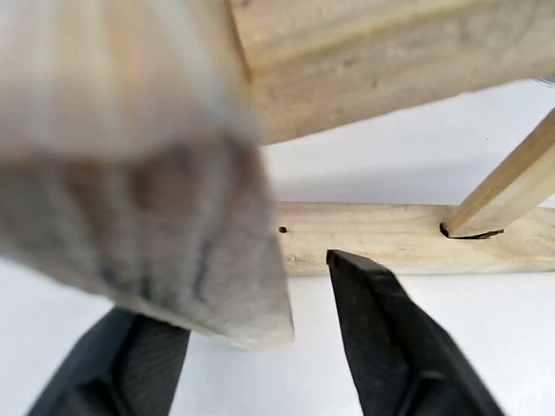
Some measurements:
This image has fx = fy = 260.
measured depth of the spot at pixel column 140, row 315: 2.5 in
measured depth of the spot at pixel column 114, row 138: 1.8 in
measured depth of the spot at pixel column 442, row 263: 5.5 in
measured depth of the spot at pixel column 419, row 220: 5.9 in
